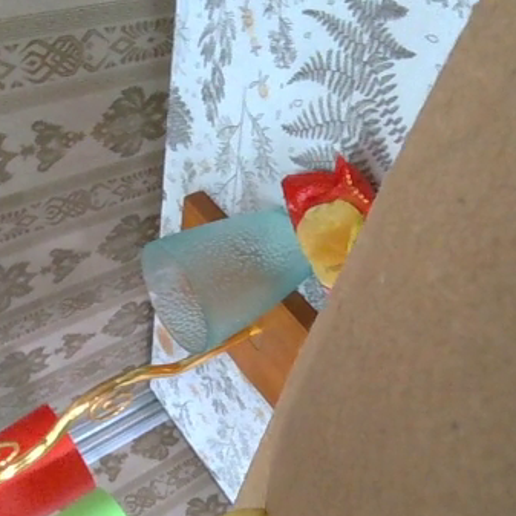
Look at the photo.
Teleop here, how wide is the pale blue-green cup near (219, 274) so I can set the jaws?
Around 69 mm

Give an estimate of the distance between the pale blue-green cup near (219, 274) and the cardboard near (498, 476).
Around 307 mm

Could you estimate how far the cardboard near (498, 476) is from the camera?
Around 50 mm

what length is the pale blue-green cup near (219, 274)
Around 106 mm

